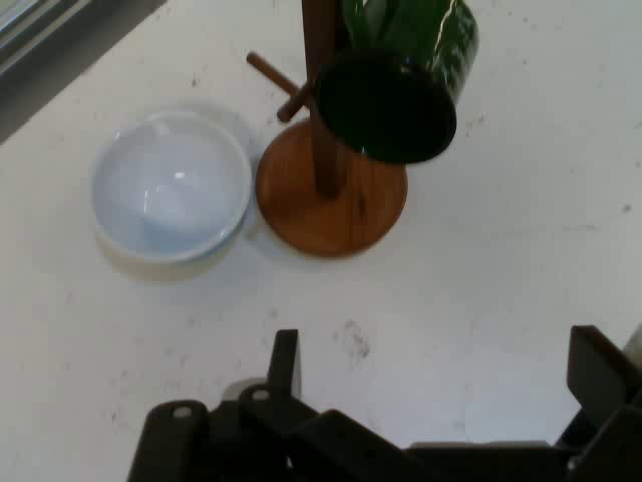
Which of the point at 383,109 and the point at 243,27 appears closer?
the point at 383,109

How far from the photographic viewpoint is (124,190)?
585 mm

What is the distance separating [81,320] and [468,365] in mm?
357

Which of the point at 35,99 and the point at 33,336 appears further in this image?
the point at 35,99

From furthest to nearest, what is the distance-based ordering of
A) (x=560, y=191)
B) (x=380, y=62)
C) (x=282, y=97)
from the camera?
(x=282, y=97)
(x=560, y=191)
(x=380, y=62)

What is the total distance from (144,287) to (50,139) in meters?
0.203

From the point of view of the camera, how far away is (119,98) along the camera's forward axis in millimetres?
661

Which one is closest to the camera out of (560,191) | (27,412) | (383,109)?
(383,109)

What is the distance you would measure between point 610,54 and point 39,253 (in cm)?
61.9

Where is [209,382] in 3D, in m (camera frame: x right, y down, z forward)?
(-0.100, 0.127, 0.544)

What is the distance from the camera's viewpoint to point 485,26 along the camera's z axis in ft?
2.198

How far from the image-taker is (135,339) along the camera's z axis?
0.561 m

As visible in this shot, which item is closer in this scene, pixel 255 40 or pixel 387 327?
pixel 387 327

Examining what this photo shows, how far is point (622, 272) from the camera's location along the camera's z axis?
561mm

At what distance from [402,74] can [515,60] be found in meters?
0.364

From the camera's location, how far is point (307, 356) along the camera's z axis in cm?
54.6

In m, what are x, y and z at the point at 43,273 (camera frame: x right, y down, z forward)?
(-0.267, 0.032, 0.589)

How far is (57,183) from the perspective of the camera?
0.625 m

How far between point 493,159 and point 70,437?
471 millimetres

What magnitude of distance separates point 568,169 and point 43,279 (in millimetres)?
521

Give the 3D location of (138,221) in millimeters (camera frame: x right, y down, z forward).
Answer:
(-176, -18, 588)

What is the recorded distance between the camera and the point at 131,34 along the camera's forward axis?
691 millimetres

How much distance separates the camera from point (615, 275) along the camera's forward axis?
1.840 feet
